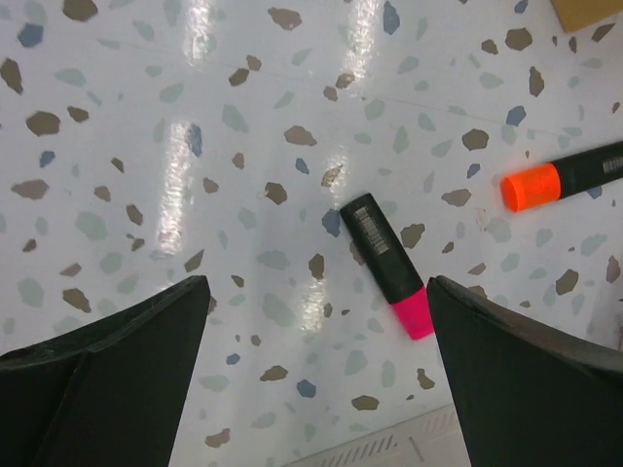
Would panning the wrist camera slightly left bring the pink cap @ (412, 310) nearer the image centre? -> no
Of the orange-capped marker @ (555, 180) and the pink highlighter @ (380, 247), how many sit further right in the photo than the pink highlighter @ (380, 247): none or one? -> one
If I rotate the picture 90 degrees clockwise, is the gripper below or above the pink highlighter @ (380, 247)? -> above
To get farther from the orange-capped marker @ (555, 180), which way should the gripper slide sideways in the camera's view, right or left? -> left
